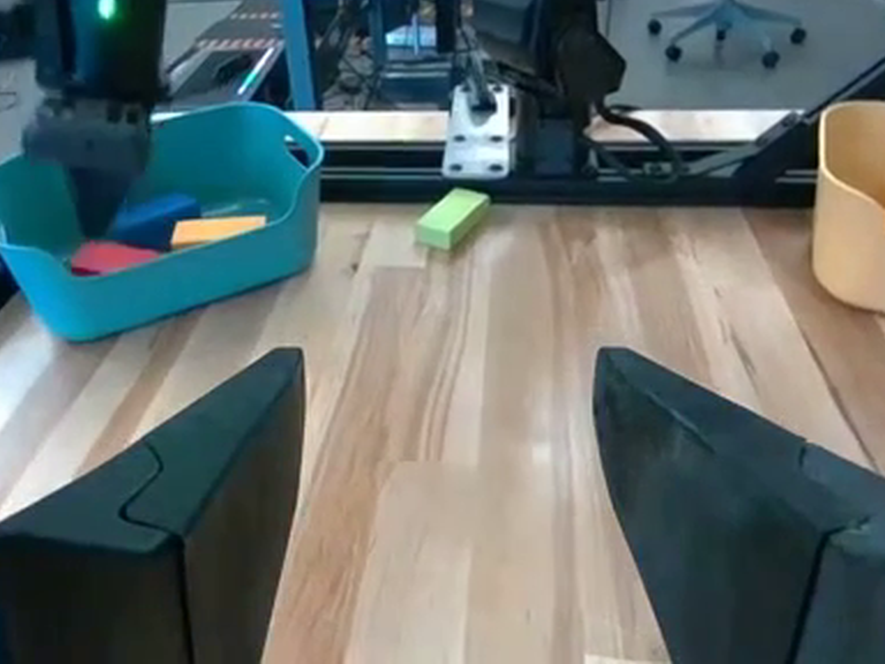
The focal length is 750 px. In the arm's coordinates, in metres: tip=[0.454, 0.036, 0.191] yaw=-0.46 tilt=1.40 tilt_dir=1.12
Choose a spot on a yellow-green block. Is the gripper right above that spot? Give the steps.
Yellow-green block: pixel (459, 213)
Spot straight below the gripper: below the picture
Error right in the picture ≈ 0.026 m
Error up in the picture ≈ 0.390 m
Picture right, in the arm's axes = (cos(yaw), sin(yaw)) = (cos(-0.46), sin(-0.46)) = (0.896, -0.444)
Picture up, in the arm's axes = (-sin(yaw), cos(yaw)) = (0.444, 0.896)
Move = error right × picture right + error up × picture up = 0.026 × (0.896, -0.444) + 0.390 × (0.444, 0.896) = (0.196, 0.338) m
Target = tip + move = (0.454, 0.036) + (0.196, 0.338) = (0.650, 0.374) m
Distance to move = √(0.196² + 0.338²) = 0.391 m
Lined up (within 0.02 m)? 0.391 ≥ 0.02, so no
